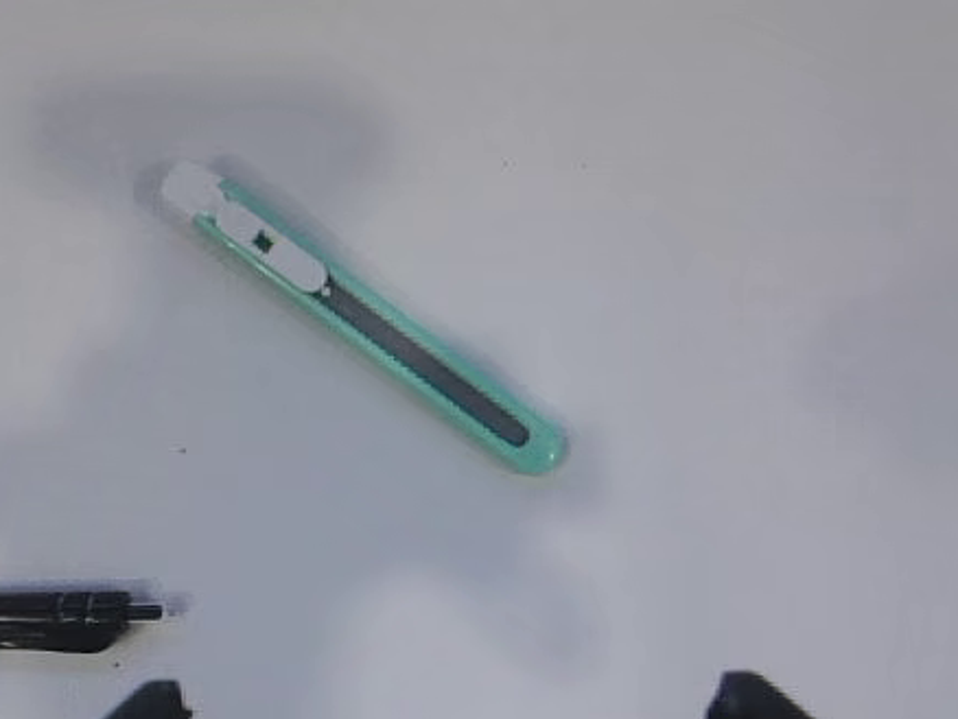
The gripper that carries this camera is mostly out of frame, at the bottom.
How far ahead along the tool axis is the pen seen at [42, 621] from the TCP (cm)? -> 14.0 cm
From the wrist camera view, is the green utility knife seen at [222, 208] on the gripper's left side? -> yep
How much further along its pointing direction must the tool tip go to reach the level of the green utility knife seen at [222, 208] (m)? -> 0.191 m
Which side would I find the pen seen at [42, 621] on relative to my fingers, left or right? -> left
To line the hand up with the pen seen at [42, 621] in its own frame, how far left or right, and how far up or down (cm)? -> 10.0 cm to the left; 7.4 cm down
